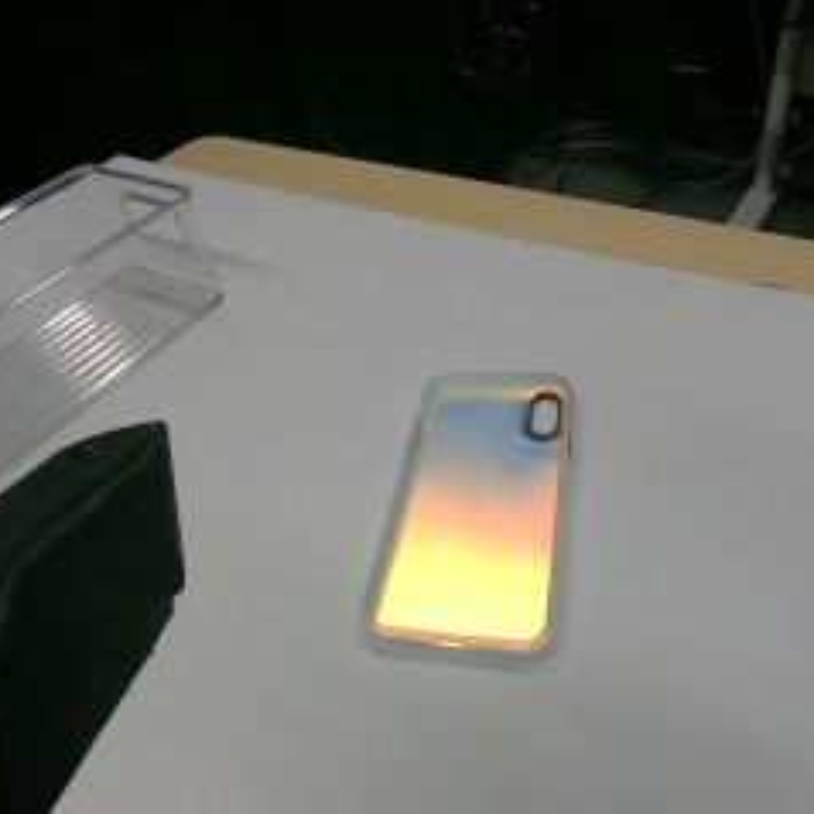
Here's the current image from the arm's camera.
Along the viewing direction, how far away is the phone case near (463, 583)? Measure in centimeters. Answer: 29.5 cm
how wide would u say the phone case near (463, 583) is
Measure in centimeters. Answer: 7.3 cm
